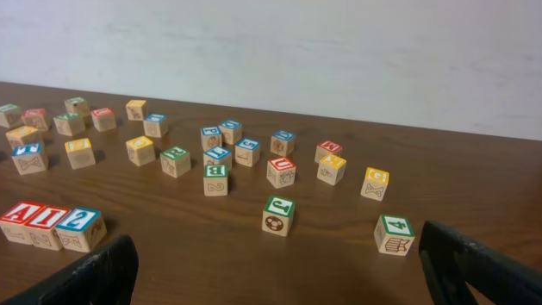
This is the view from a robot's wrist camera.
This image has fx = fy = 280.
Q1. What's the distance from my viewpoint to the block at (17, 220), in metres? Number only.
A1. 0.272

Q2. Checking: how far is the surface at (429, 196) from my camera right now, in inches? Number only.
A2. 15.9

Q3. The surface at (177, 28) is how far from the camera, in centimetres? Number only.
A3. 56.2

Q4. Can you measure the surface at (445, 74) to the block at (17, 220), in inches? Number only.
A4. 27.2

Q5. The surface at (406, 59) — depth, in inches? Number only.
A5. 21.3

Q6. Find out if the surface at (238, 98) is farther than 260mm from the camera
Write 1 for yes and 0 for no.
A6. 1

